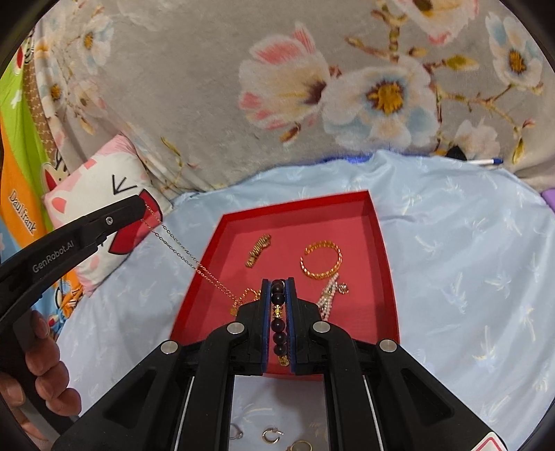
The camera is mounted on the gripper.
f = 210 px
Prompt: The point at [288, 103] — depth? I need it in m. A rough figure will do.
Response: 0.33 m

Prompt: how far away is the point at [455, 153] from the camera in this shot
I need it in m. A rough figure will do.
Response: 0.30 m

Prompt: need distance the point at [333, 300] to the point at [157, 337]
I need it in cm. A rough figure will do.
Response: 27 cm

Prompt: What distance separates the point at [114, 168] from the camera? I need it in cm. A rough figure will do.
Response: 44 cm

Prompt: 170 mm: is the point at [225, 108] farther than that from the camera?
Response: yep

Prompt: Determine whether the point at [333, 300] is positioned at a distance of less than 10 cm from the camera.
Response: nope

